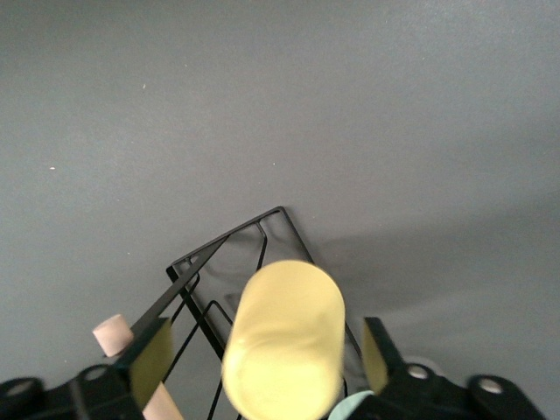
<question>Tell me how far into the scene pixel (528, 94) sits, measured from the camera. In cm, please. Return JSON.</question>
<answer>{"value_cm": 27.1}</answer>
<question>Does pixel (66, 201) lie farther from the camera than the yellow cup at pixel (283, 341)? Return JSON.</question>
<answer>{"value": true}</answer>
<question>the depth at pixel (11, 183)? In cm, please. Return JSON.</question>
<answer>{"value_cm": 34.2}</answer>
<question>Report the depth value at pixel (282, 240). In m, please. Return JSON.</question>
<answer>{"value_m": 0.323}</answer>
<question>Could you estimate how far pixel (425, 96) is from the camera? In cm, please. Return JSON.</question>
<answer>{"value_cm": 28.0}</answer>
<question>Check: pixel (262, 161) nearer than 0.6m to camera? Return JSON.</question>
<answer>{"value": true}</answer>
